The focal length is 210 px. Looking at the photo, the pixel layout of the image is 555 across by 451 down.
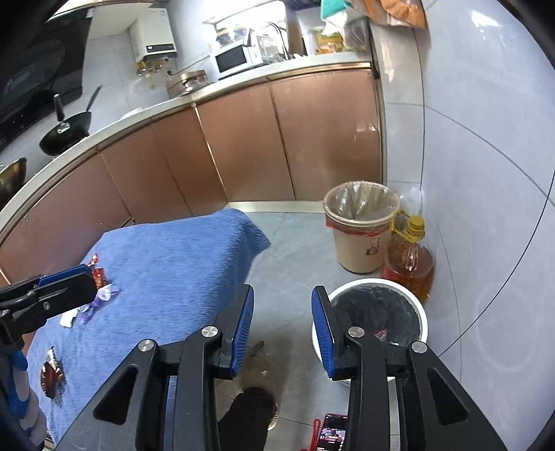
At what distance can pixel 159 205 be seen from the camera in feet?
2.766

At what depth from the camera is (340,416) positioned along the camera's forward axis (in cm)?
42.0

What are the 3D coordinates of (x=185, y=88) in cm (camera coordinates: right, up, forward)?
(-53.6, 81.7, 88.4)

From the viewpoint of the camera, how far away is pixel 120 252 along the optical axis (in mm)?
432

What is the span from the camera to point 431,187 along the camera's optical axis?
0.544m

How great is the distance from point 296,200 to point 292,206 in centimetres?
5.4

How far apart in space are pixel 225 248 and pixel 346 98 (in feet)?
2.554

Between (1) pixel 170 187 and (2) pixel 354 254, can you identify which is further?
(1) pixel 170 187

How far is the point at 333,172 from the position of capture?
0.977 m

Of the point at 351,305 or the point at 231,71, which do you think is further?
the point at 231,71

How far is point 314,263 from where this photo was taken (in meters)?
0.907

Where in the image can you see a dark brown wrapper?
(51,376)

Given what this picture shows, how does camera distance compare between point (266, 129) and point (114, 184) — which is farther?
point (266, 129)

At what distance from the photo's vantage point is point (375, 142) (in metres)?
0.802

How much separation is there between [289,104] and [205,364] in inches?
38.41

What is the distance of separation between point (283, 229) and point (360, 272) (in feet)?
1.590

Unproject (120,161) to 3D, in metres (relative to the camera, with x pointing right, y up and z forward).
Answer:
(-0.637, 0.292, 0.624)

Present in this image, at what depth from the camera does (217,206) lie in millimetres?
1229
